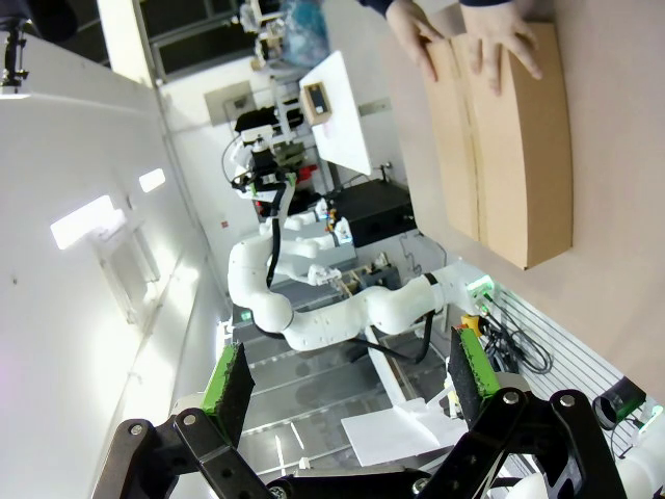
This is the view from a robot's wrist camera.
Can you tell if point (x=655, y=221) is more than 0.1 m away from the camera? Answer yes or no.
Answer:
yes
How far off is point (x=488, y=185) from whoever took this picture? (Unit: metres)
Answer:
0.557
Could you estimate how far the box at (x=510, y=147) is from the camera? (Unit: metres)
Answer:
0.467
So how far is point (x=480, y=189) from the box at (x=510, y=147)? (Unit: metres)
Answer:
0.123
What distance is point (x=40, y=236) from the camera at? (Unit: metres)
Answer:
1.897
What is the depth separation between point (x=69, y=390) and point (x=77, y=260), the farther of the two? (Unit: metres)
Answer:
0.555
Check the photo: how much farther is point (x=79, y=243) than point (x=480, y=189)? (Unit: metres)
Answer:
1.830
